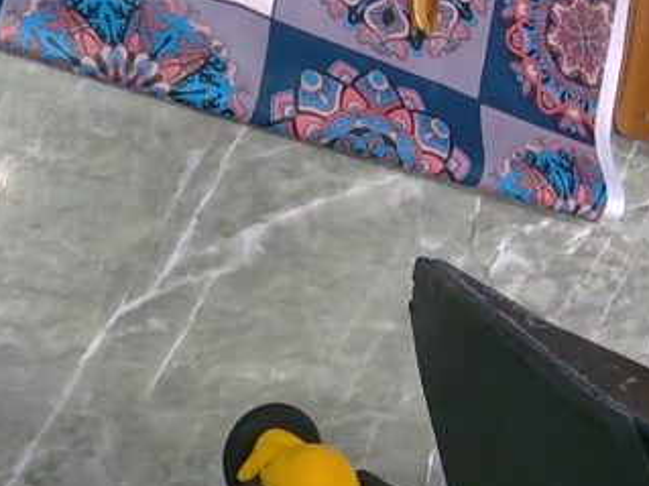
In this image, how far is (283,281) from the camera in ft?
1.189

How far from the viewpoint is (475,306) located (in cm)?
11.8

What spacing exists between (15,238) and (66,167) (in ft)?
0.118

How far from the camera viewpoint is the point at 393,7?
1.281ft

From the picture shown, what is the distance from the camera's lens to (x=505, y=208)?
1.366ft

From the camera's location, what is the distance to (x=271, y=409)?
0.356 metres

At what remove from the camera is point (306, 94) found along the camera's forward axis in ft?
1.174

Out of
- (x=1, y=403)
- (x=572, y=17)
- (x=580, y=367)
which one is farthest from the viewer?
(x=572, y=17)

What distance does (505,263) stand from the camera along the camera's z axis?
0.415 metres

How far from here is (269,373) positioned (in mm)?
358

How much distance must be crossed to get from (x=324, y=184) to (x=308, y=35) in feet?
0.228

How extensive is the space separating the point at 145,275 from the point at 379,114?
130mm

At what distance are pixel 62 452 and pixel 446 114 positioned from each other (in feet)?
0.766

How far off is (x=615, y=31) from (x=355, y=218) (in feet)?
0.630

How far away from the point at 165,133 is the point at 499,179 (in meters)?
0.163

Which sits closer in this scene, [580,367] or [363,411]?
[580,367]

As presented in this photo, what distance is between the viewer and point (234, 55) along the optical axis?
13.69 inches

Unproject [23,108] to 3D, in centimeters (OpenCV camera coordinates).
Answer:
(-12.4, -5.5, 31.4)

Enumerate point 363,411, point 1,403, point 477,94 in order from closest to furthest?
point 1,403 → point 363,411 → point 477,94

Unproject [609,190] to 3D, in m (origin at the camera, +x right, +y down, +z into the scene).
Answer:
(0.143, -0.028, 0.424)

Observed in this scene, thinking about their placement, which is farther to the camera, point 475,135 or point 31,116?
point 475,135

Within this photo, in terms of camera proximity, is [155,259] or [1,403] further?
[155,259]

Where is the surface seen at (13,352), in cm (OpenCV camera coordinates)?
(-12.5, 4.4, 31.0)
